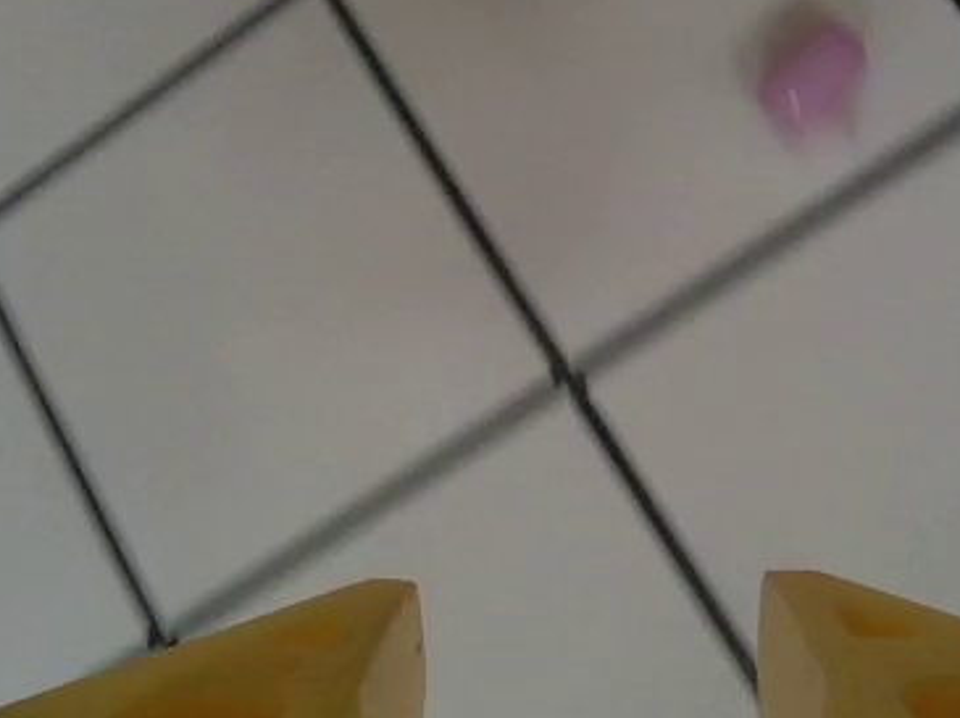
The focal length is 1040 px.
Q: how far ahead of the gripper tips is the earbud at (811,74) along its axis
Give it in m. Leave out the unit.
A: 0.114
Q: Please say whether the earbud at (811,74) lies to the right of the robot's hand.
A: Yes.
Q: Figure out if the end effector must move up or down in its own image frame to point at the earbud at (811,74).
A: up
